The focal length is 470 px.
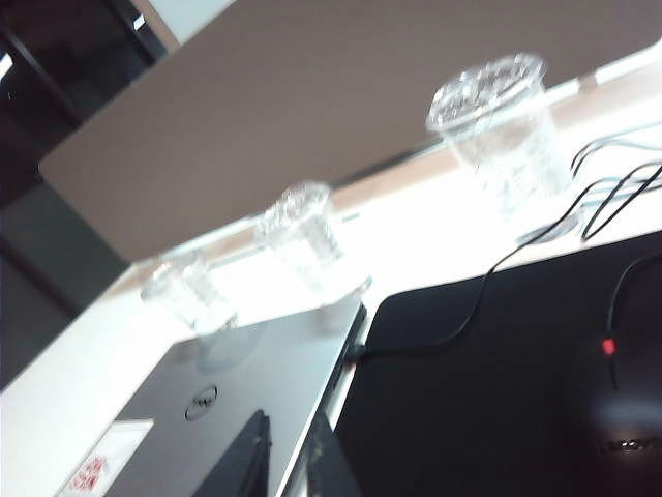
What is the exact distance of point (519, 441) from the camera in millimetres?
274

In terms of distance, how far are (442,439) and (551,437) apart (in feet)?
0.22

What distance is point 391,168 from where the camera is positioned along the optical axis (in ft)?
2.55

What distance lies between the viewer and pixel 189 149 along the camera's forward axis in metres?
0.89

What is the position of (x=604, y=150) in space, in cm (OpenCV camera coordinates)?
(26.6, -9.6, 47.1)

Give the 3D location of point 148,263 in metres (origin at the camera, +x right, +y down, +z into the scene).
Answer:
(-0.491, 0.043, 1.230)

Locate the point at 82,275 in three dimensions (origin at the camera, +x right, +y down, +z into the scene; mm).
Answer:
(-1810, 205, 3362)

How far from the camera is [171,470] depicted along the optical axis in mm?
418

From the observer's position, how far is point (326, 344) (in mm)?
436

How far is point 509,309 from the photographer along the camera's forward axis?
0.36 m

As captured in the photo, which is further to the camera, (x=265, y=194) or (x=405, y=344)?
(x=265, y=194)

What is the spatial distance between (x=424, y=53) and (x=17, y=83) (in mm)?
3577

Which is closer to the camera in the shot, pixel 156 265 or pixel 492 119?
pixel 492 119

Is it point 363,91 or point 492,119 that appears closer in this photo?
point 492,119

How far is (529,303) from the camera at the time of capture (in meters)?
0.36

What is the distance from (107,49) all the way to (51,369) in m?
3.15

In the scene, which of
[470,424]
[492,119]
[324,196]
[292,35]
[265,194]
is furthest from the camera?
[265,194]

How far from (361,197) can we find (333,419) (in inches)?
17.20

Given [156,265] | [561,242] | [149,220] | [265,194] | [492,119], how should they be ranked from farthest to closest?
[156,265] → [149,220] → [265,194] → [561,242] → [492,119]

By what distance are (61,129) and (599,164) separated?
3.79 metres

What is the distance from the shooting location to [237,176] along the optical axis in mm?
900

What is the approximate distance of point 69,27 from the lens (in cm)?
325.1

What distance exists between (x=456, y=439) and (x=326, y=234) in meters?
0.23
